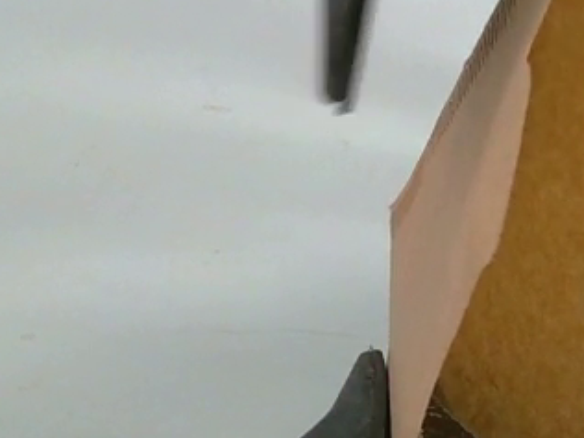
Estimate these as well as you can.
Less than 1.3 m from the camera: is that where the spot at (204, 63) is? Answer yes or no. Yes.
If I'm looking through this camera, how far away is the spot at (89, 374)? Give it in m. ~0.539 m.
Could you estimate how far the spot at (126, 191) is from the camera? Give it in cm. ~61.7 cm.
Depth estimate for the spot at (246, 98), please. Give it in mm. ~650 mm.
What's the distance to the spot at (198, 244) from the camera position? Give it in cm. ~58.2 cm.
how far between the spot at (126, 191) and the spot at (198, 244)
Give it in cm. ~8.2 cm.
